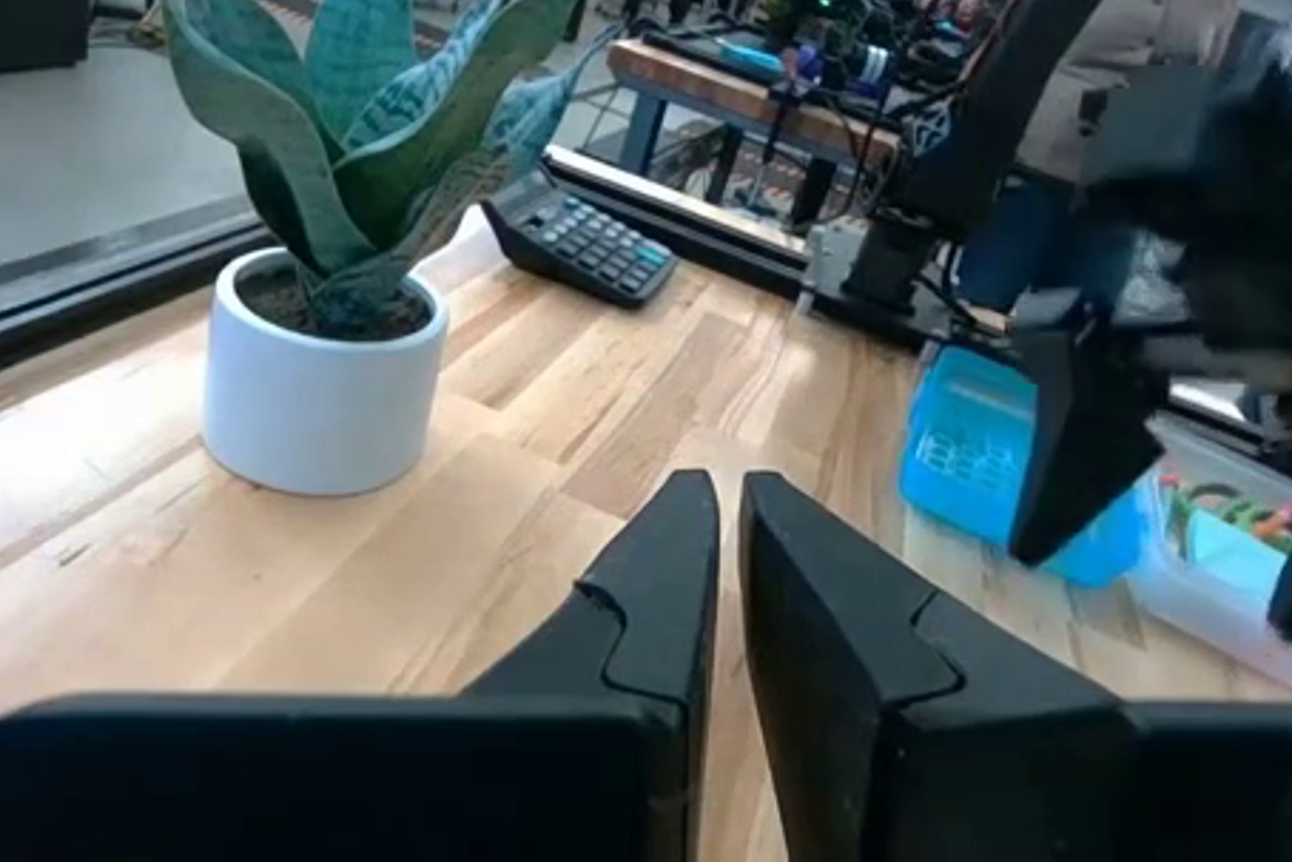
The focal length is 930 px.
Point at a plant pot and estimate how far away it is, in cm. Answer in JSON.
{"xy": [314, 402], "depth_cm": 37.3}
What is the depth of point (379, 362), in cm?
37.7
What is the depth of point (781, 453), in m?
0.550
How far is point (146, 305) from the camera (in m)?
0.482
